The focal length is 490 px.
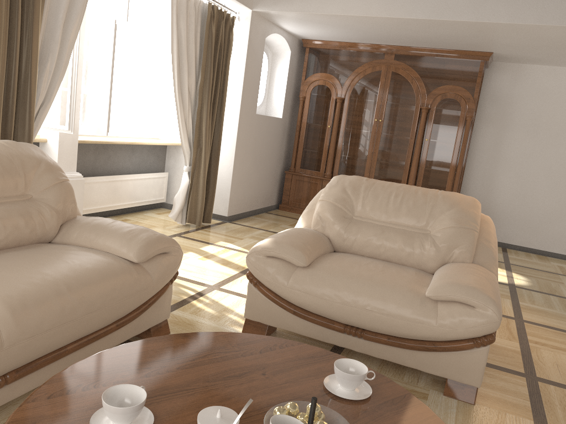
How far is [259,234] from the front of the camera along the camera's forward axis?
5173 mm

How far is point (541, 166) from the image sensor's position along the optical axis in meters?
6.09

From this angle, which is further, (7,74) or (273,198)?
(273,198)

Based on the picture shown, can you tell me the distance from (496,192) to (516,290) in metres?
2.24

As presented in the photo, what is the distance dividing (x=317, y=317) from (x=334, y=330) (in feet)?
0.37

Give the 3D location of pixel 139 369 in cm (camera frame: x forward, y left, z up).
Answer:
(146, 43, -47)

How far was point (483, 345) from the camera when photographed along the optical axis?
225cm

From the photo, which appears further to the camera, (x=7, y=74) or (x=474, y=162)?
(x=474, y=162)

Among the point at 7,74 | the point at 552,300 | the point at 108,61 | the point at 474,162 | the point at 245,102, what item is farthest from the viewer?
the point at 474,162

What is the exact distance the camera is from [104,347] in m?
2.14

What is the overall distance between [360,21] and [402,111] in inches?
57.7

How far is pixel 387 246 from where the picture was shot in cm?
286

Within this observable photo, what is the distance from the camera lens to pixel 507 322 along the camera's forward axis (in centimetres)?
351

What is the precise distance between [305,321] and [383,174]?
401 centimetres

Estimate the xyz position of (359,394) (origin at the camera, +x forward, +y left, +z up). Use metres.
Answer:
(1.48, -0.23, -0.55)

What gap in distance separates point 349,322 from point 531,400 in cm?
97

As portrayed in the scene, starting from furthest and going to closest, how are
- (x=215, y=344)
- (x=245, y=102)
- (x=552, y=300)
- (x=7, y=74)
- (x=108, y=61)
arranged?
1. (x=245, y=102)
2. (x=552, y=300)
3. (x=108, y=61)
4. (x=7, y=74)
5. (x=215, y=344)

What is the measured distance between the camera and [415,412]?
143 centimetres

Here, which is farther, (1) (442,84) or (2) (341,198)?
(1) (442,84)

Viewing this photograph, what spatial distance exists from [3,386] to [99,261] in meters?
0.62

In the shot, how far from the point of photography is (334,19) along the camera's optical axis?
508 cm

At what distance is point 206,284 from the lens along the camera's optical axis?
3.42 metres

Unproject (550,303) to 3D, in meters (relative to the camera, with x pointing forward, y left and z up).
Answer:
(4.11, -2.24, -0.77)
